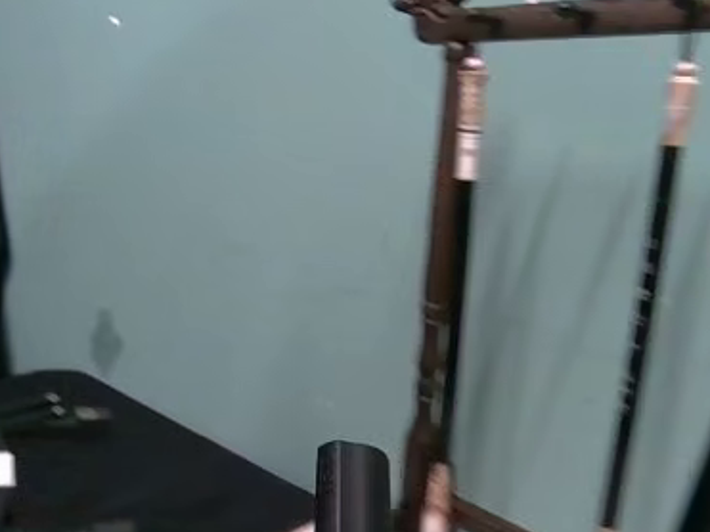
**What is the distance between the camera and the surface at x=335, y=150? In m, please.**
0.533

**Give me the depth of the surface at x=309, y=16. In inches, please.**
21.1

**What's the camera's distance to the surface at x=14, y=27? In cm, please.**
80.4

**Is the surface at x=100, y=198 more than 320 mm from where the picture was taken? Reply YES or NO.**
YES

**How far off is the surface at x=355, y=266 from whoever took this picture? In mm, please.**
532

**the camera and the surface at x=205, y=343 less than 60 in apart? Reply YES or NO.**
YES

